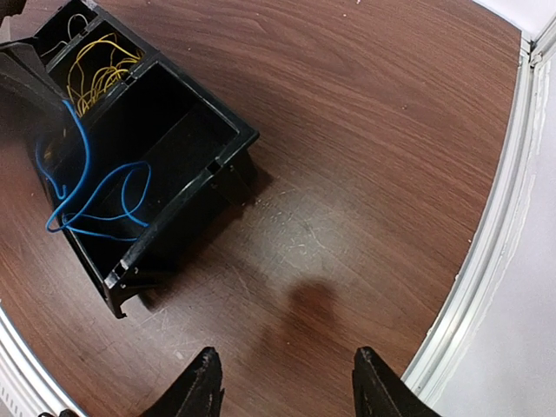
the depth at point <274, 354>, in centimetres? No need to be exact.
Somewhere near 22 centimetres.
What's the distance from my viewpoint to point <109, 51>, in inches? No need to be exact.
I'd estimate 10 inches.
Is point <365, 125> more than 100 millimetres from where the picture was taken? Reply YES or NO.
YES.
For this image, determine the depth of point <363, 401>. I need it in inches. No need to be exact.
Roughly 3 inches.
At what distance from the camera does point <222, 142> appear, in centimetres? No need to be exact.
26 centimetres.
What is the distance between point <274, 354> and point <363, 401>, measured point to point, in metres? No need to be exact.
Best guess: 0.15 metres.
